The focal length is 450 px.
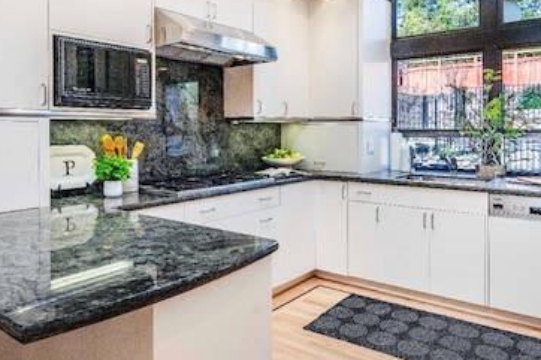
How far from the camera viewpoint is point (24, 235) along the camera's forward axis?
5.78 feet

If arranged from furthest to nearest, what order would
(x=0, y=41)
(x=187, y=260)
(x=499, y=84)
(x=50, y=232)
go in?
(x=499, y=84) → (x=0, y=41) → (x=50, y=232) → (x=187, y=260)

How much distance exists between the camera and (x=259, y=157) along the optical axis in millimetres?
4188

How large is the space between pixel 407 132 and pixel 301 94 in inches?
42.1

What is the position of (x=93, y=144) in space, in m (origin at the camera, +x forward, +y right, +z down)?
(2.97, -1.12, -0.24)

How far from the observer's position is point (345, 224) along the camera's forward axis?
3.70 m

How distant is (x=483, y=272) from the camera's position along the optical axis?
9.93 ft

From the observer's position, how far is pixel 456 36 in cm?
374

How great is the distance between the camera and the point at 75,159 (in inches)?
110

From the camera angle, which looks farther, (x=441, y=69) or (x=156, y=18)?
(x=441, y=69)

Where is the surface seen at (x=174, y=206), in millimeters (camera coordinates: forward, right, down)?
(2693, -554, 150)

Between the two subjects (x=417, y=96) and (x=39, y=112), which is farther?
(x=417, y=96)

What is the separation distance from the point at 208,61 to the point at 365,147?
1485 mm

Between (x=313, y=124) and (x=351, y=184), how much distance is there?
2.48ft

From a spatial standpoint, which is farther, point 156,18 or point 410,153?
point 410,153

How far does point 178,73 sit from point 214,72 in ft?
1.23

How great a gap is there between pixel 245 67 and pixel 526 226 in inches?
92.2

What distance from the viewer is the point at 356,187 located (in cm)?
362

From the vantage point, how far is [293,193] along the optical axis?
3582 mm

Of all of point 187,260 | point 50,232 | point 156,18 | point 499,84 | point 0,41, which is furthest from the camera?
point 499,84

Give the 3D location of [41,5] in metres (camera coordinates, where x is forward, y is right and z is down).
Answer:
(2.27, -1.13, -0.87)

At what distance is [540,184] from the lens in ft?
9.72

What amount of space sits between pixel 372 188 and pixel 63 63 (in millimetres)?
2300
